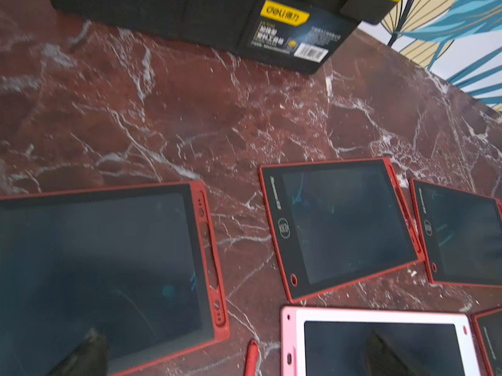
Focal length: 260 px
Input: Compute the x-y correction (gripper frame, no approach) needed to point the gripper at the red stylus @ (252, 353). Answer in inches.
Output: right: 0.6 inches, down: 5.6 inches
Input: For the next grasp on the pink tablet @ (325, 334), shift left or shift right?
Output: right
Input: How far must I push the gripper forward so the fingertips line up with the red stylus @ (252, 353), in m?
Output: roughly 0.088 metres
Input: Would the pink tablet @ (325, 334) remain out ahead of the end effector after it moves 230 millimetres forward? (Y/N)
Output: N
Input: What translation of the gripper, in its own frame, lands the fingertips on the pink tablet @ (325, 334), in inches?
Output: right: 3.6 inches, down: 6.1 inches, forward: 4.6 inches
